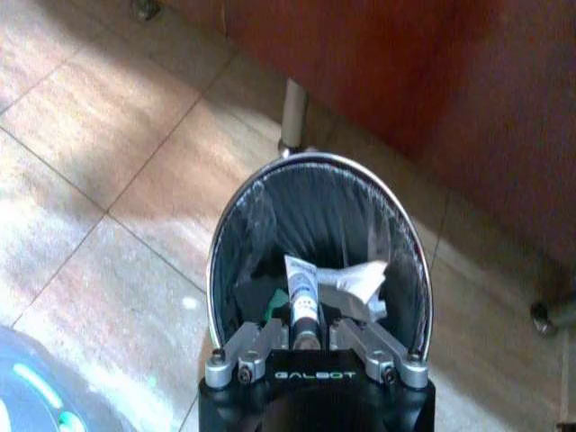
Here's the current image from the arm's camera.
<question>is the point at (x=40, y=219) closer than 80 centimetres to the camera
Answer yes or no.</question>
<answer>Yes.</answer>
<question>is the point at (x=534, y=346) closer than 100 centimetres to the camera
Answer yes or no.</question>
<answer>Yes.</answer>
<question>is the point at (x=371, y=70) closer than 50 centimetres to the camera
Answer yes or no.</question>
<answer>Yes.</answer>
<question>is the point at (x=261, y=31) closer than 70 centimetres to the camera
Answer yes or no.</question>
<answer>Yes.</answer>
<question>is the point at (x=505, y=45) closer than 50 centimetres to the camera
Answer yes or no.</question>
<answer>Yes.</answer>
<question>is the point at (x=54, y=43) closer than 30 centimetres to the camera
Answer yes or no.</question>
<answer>No.</answer>
